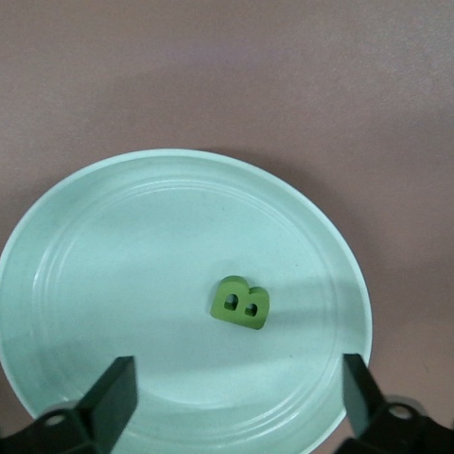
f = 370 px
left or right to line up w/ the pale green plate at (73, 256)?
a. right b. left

b

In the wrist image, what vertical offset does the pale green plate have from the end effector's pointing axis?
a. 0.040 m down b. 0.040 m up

b

